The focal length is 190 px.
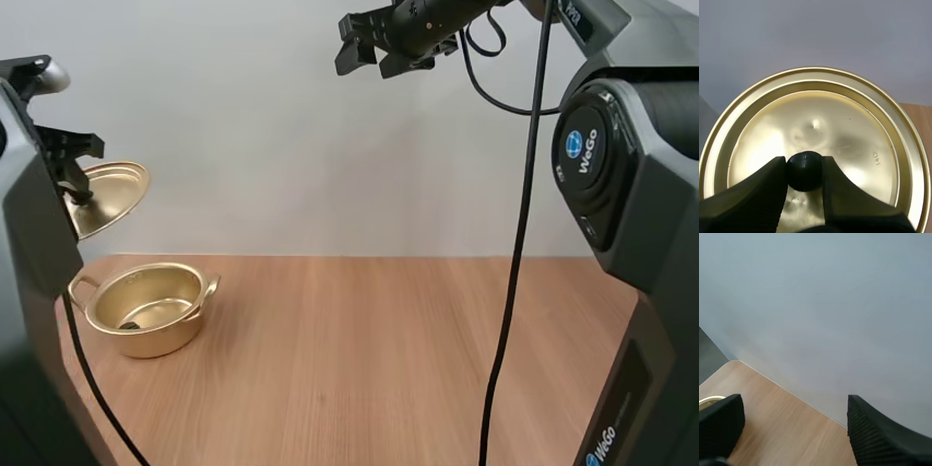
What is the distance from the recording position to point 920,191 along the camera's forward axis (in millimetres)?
122

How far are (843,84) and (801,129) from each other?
0.156 ft

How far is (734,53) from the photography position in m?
0.32

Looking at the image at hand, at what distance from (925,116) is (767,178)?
0.43 m

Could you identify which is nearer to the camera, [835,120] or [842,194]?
[842,194]

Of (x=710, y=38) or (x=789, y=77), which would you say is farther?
(x=710, y=38)

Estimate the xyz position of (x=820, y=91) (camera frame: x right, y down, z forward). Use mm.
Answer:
(4, -20, 155)

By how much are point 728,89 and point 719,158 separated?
1.107 ft

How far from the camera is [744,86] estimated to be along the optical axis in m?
0.42

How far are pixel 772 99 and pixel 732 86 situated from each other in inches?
12.25

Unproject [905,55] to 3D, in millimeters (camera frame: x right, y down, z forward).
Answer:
(147, -100, 299)

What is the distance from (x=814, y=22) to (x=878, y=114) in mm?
178

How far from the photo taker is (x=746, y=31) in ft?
0.92

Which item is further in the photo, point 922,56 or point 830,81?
point 922,56

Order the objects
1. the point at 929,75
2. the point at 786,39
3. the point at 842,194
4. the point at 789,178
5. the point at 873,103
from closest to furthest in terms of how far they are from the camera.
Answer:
the point at 842,194, the point at 789,178, the point at 873,103, the point at 786,39, the point at 929,75

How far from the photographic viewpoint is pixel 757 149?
0.15 m

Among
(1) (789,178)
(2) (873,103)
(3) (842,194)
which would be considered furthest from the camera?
(2) (873,103)

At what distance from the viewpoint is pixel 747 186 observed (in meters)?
0.08

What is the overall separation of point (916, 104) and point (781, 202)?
0.42 meters

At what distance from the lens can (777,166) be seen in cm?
10.8

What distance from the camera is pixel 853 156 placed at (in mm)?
142

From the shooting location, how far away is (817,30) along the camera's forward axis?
26.8cm

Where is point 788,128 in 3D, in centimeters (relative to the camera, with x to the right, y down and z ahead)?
(-2.1, 1.0, 15.0)
